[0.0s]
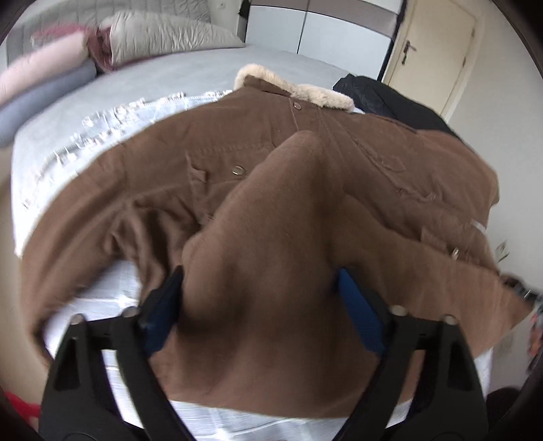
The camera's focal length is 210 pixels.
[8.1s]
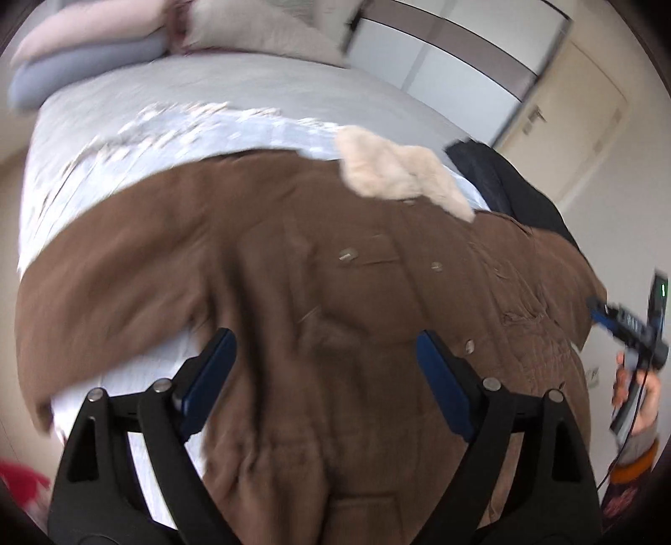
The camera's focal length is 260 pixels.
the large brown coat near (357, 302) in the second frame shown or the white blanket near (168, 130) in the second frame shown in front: the large brown coat
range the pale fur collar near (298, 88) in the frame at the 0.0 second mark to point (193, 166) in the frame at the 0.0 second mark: 0.219 m
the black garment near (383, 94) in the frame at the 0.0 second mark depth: 0.511 m
